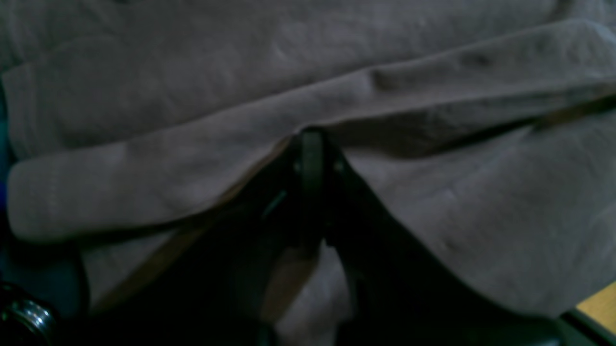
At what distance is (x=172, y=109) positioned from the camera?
10.9 centimetres

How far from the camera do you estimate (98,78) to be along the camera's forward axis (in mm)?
108

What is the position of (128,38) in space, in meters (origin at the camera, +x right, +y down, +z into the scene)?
(-0.077, -0.057, 0.108)

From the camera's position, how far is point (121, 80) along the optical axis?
0.11m

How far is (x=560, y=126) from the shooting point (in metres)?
0.12

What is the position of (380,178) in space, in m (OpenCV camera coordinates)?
(0.029, 0.001, 0.114)

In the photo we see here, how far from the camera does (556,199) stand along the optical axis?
0.375 feet

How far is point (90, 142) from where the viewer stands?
10.9 cm

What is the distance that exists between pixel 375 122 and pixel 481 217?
63mm

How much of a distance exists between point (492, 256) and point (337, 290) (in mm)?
71

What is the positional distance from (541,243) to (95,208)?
0.20 m

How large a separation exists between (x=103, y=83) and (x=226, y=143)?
57 millimetres

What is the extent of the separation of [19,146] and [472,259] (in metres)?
0.20

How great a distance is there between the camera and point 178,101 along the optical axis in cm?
10.8

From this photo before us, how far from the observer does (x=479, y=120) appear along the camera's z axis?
0.360ft

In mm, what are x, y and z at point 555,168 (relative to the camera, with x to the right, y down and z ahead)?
(107, -3, 114)

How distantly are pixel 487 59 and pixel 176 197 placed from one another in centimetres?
14.2

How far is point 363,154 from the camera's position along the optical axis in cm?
11.3
